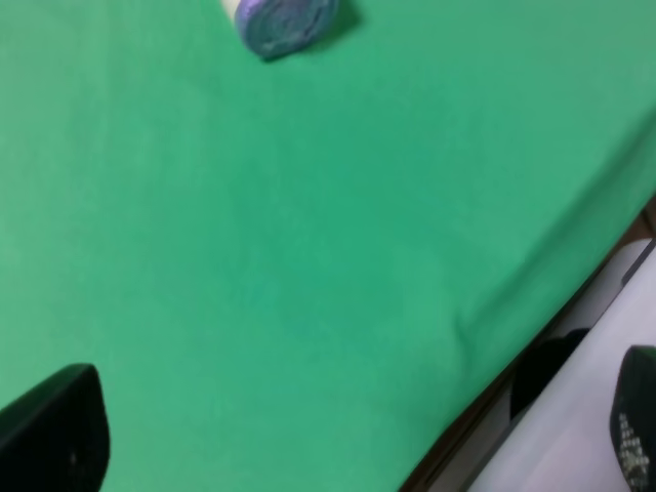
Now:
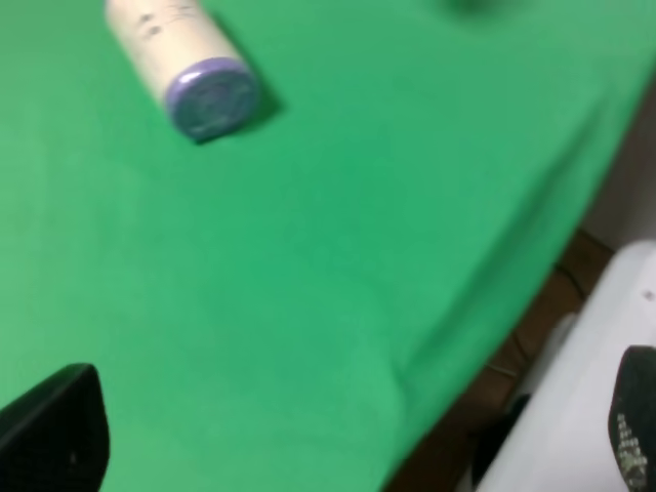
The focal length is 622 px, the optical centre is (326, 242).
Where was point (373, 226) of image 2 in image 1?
[449, 168]
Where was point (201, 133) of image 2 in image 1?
[271, 50]
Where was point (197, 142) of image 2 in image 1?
[265, 60]
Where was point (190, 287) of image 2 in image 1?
[253, 221]
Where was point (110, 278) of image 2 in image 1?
[174, 204]
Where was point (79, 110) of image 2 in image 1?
[143, 11]
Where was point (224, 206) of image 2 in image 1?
[292, 134]
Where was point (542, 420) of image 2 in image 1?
[593, 363]
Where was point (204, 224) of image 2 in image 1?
[270, 154]
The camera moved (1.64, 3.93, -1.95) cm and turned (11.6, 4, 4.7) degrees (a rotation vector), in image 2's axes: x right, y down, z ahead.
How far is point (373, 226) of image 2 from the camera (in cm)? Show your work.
In image 1: (449, 168)
Lens distortion: small
Without the rotation = (449, 168) rotated by (-11.6, -4, -4.7) degrees = (403, 287)
Shift in y = 287 - 226 = 61 px
Pixels from centre = 287 - 242 = 45 px
Depth = (focal length × move down - pixels from centre × move ahead) / shift = (622 × 3.93 - 45 × (-1.95)) / 61 = (2444.46 - (-87.75)) / 61 = 2532.21 / 61 = 41.5 cm
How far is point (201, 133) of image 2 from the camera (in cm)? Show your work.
In image 1: (271, 50)
Lens distortion: small
Without the rotation = (271, 50) rotated by (-11.6, -4, -4.7) degrees = (220, 187)
Shift in y = 187 - 133 = 54 px
Pixels from centre = 187 - 242 = -55 px
Depth = (focal length × move down - pixels from centre × move ahead) / shift = (622 × 3.93 - (-55) × (-1.95)) / 54 = (2444.46 - 107.25) / 54 = 2337.21 / 54 = 43.3 cm
